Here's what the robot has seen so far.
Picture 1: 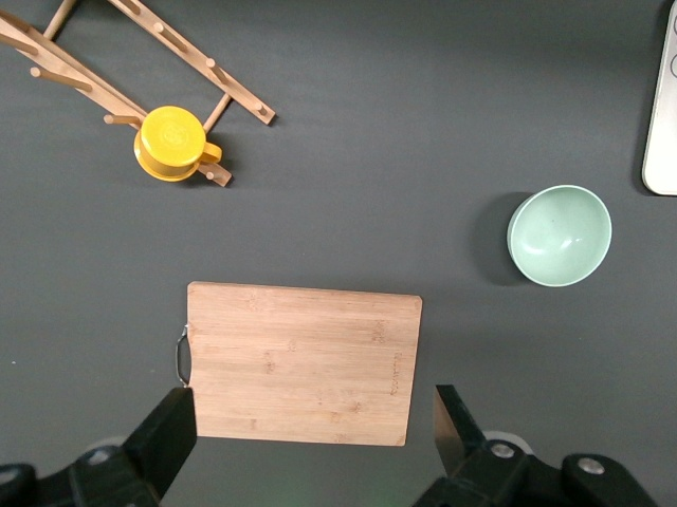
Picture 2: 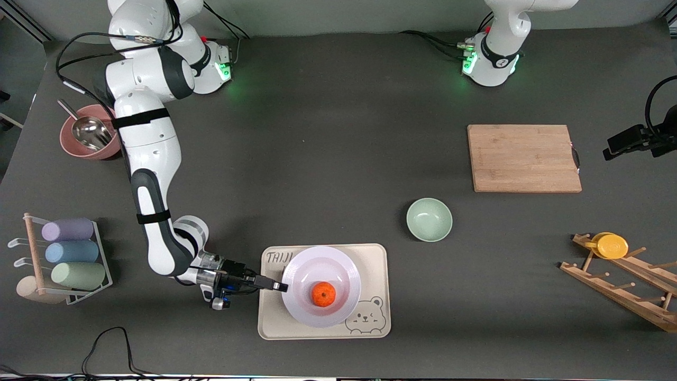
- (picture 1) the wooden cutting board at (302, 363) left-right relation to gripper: left
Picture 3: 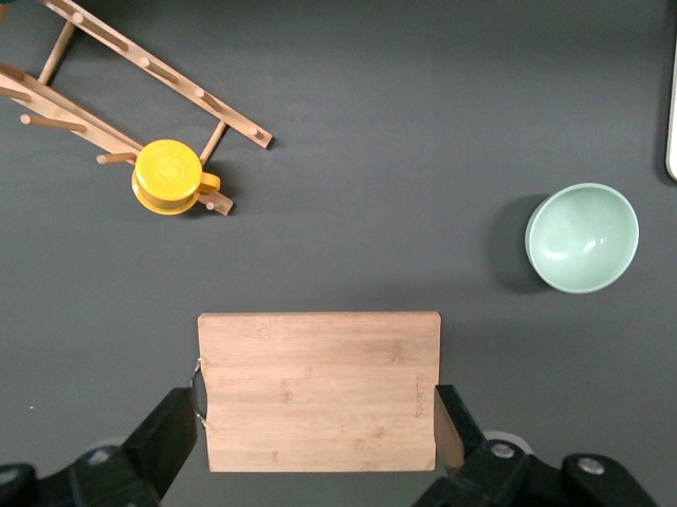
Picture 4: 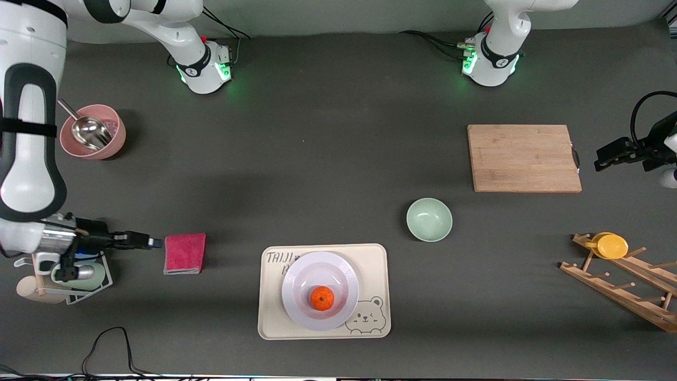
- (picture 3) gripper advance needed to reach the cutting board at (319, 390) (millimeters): 397
